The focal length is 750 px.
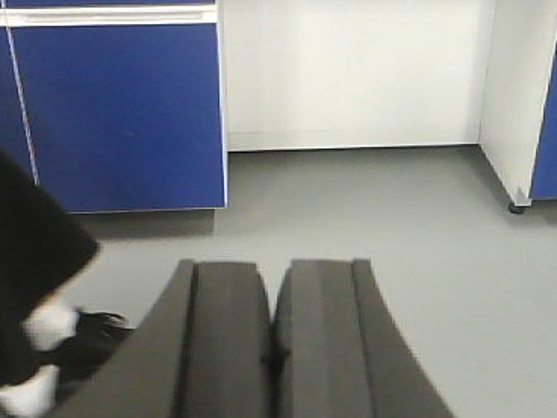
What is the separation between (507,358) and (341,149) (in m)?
0.780

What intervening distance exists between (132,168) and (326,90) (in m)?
0.564

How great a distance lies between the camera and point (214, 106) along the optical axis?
1.502 meters

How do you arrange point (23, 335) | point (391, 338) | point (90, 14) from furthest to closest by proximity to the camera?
1. point (90, 14)
2. point (23, 335)
3. point (391, 338)

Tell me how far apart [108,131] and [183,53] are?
0.232m

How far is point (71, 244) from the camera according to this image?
115.0 cm

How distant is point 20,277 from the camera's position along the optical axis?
44.19 inches

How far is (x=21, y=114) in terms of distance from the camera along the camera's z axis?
1.486 m

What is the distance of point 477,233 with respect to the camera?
1.691 metres

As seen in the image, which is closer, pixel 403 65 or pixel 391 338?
pixel 391 338

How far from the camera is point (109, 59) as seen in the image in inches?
56.26

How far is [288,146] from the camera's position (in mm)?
1958

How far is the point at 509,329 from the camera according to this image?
1442 millimetres

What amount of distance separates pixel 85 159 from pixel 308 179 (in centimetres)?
57.9

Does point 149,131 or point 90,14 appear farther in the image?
point 149,131

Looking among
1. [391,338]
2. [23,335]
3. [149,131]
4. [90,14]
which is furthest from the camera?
[149,131]

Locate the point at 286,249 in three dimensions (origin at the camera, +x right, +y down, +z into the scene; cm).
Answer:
(1.7, 8.7, 165.0)

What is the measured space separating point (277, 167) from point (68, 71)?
660mm

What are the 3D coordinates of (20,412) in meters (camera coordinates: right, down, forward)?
(-0.372, 0.290, 1.126)

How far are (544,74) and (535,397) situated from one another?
2.078 feet

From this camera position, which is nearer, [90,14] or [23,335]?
[23,335]

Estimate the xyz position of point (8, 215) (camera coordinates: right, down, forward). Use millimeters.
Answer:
(-385, 9, 1078)

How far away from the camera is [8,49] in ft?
4.618
